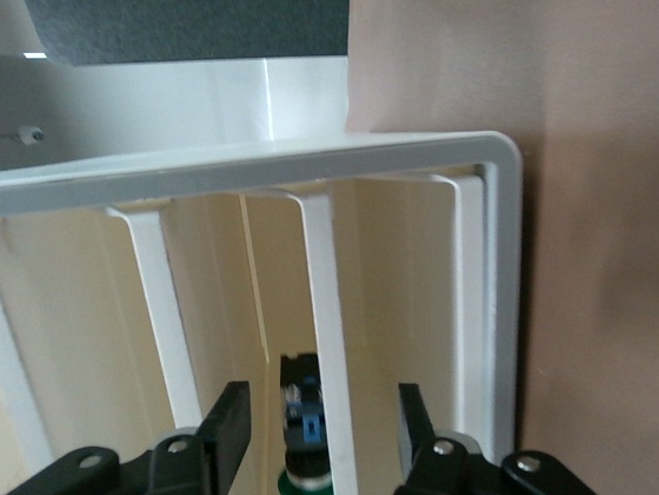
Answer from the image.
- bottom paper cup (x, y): bottom paper cup not visible
- camera-to-button distance: 235mm
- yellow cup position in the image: not visible
